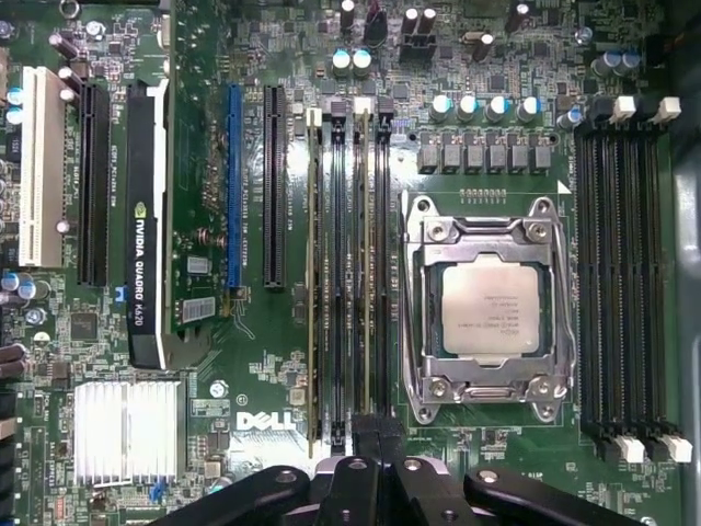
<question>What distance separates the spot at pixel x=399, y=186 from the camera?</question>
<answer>200 mm</answer>
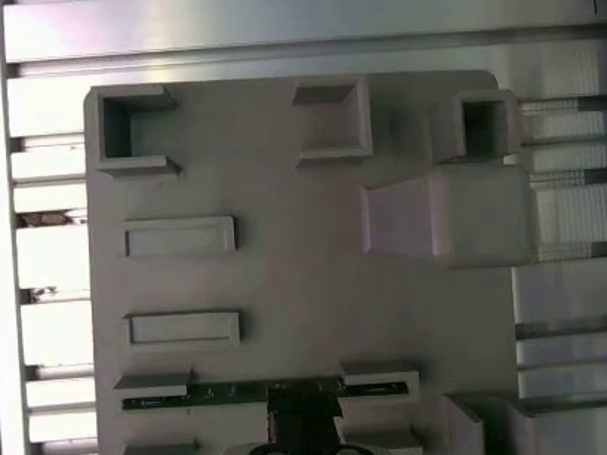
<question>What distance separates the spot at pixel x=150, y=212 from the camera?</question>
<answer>295 mm</answer>
